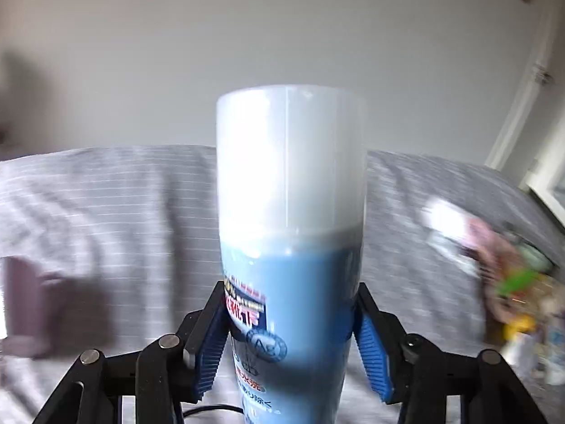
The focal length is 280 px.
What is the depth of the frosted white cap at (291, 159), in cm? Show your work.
Real size ≈ 4.8 cm
Opposite edges: (290, 85), (293, 245)
Apparent size = sqrt((293 - 290)^2 + (245 - 85)^2) = 160 px
Depth = focal length * real size / apparent size = 280 * 4.8 / 160 = 8.4 cm
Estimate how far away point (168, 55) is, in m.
0.846
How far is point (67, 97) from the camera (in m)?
0.815
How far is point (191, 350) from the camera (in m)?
0.073
